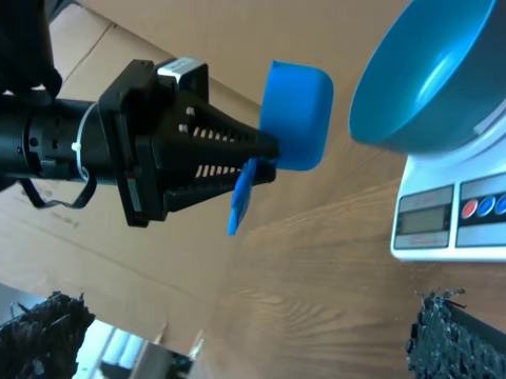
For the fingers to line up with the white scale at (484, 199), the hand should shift 17.2 cm to the right.
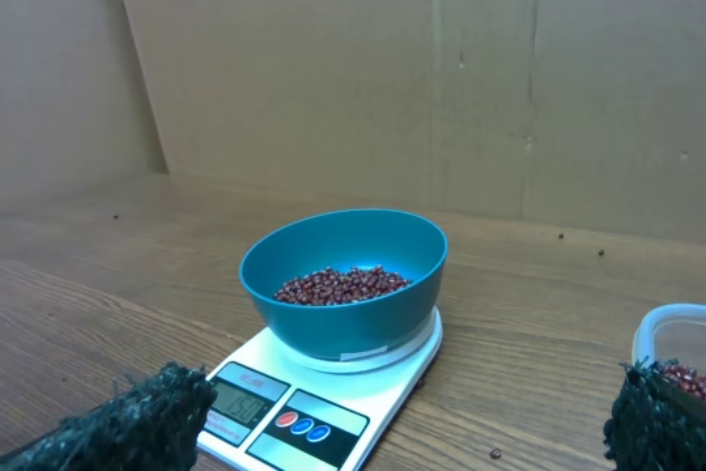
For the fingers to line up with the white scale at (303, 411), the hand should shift 8.1 cm to the left.
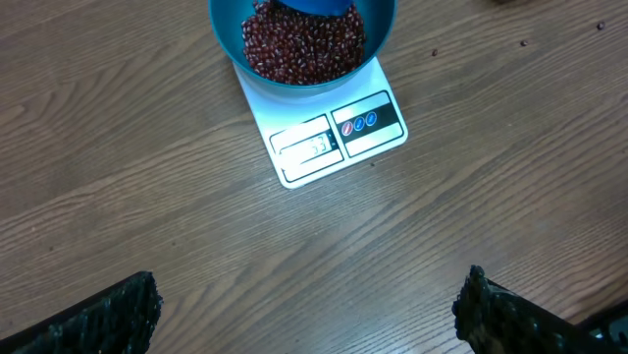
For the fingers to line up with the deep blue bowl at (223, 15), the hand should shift 8.6 cm to the left.
